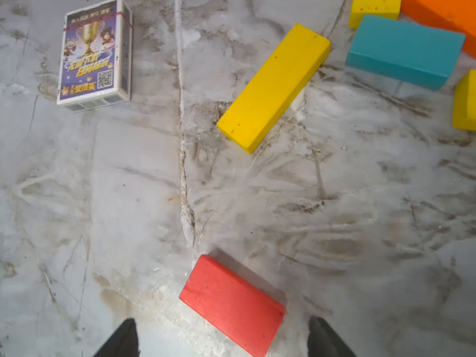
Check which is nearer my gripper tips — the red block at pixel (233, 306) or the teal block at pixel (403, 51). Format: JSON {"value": "red block"}
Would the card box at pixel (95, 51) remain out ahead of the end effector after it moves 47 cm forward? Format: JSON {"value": false}
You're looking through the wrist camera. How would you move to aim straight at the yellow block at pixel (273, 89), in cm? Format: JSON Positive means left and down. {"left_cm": -3.3, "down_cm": -6.0}
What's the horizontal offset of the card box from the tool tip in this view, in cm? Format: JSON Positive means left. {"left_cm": 11.3}
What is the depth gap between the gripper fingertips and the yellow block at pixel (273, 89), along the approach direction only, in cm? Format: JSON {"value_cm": 12.8}
